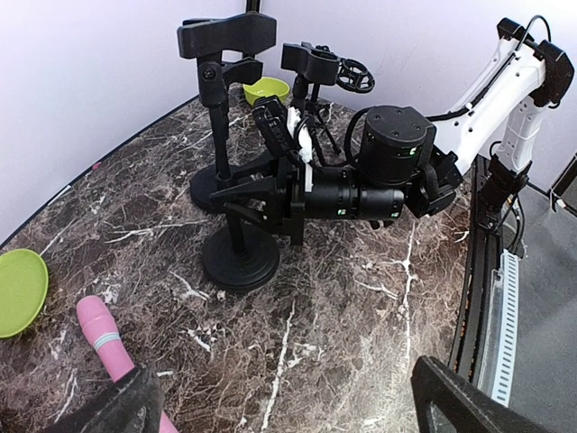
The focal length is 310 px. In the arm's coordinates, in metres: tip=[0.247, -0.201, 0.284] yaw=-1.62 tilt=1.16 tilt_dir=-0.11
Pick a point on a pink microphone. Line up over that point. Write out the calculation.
Pink microphone: pixel (95, 317)
Going straight down, the gripper lands at: (257, 427)
Gap right in the picture ≈ -0.200 m
Gap up in the picture ≈ 0.100 m
Picture right, in the arm's axes = (cos(yaw), sin(yaw)) = (cos(-1.62), sin(-1.62)) = (-0.049, -0.999)
Picture up, in the arm's axes = (-sin(yaw), cos(yaw)) = (0.999, -0.049)
Move = gap right × picture right + gap up × picture up = -0.200 × (-0.049, -0.999) + 0.100 × (0.999, -0.049) = (0.110, 0.195) m
Target = tip + move = (0.247, -0.201) + (0.110, 0.195) = (0.357, -0.006) m
Distance to move = √(0.110² + 0.195²) = 0.224 m
Lined up before the move (within 0.02 m)? 0.224 ≥ 0.02, so no
